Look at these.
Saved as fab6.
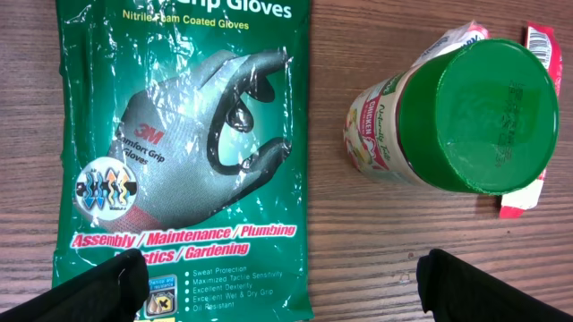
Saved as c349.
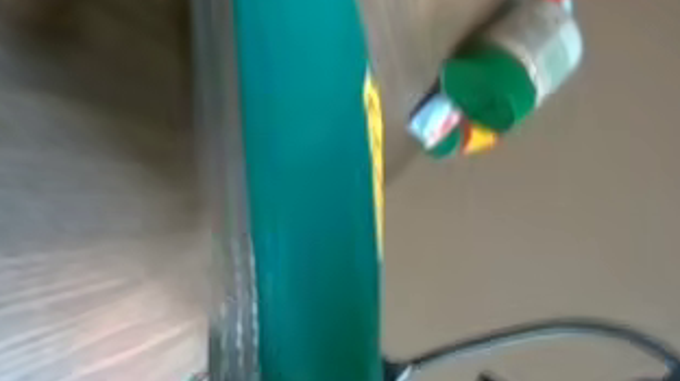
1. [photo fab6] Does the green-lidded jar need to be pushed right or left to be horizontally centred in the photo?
Left.
